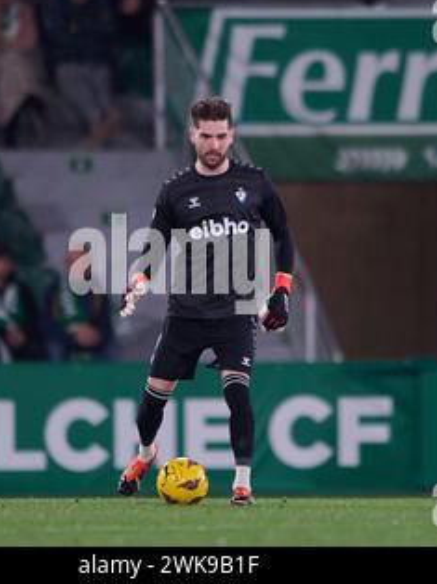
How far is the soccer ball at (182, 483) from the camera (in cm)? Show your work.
Endpoints: (156, 481), (208, 481)
Physical size ≈ 29.1 cm
Apparent size = 208 - 156 = 52 px
Focal length ≈ 2430 px
Distance = focal length · physical size / apparent size = 2430 · 29.1 / 52 = 1359.9 cm
